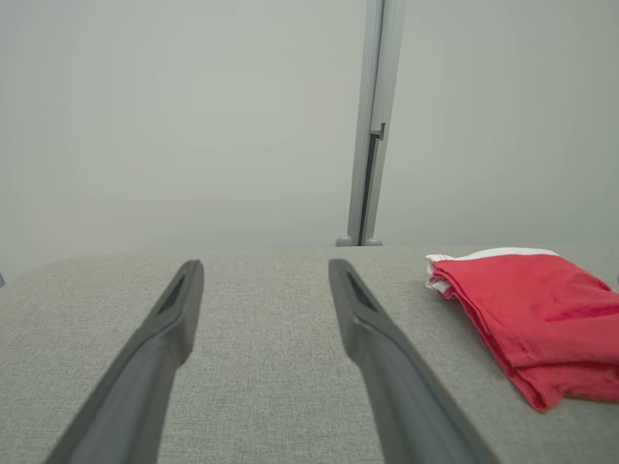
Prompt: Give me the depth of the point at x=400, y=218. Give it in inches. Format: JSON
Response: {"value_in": 31.6}

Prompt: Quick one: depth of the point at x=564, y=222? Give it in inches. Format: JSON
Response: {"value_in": 32.7}

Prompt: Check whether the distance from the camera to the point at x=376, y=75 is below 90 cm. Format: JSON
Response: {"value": true}

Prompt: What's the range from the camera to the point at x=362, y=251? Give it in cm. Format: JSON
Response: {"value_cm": 46.4}

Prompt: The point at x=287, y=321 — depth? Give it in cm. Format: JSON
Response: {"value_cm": 30.2}

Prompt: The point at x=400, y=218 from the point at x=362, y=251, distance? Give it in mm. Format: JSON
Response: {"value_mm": 372}

